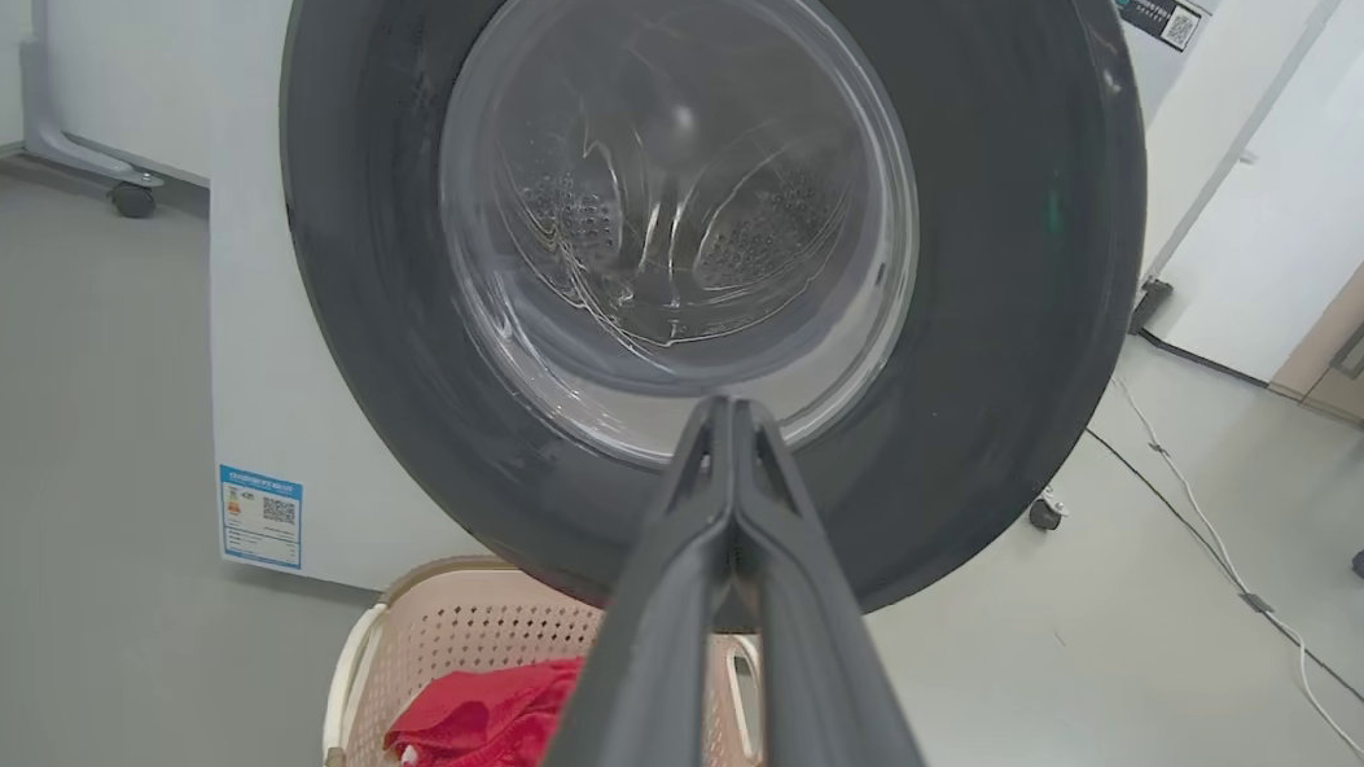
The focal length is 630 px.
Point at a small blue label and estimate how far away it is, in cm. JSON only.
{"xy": [261, 502], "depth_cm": 50.6}
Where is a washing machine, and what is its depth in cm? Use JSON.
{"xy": [675, 122], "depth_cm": 42.1}
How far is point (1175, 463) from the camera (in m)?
1.850
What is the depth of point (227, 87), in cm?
37.7
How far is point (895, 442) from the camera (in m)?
0.327
